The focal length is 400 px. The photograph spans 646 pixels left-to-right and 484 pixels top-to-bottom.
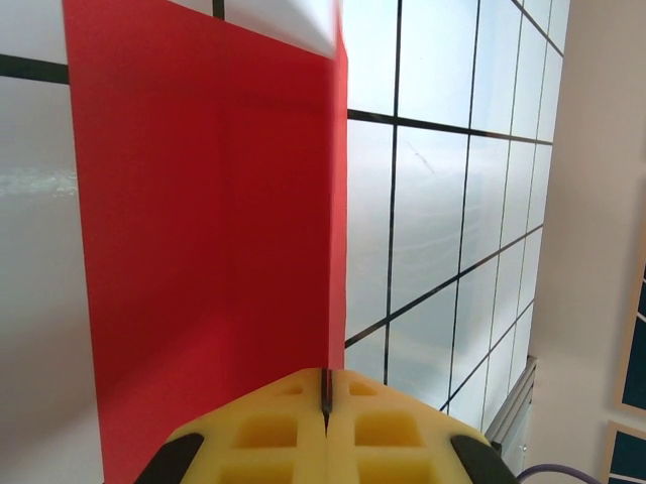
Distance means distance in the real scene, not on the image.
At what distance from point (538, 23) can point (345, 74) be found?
0.31m

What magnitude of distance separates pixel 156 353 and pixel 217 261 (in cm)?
3.0

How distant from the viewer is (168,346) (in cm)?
11.0

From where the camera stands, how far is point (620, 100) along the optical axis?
486 mm

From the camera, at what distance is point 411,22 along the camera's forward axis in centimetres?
18.7

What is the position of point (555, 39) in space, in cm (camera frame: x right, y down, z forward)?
(25.2, -22.0, 42.4)

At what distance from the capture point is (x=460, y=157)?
25.8 centimetres

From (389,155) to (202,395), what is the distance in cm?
13.0

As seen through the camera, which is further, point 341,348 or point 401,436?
point 341,348

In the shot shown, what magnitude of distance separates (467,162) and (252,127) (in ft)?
0.63

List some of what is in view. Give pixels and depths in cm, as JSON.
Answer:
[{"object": "red paper", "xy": [202, 251], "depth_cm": 11.5}]

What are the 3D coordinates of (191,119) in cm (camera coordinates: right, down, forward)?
(-3.5, -3.3, 10.6)

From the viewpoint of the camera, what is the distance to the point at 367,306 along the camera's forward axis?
0.19m

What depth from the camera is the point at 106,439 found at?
0.329 ft

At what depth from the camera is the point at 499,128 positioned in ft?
1.02

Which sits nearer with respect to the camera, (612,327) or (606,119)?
(606,119)

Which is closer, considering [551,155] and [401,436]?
[401,436]

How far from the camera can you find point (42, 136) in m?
0.08
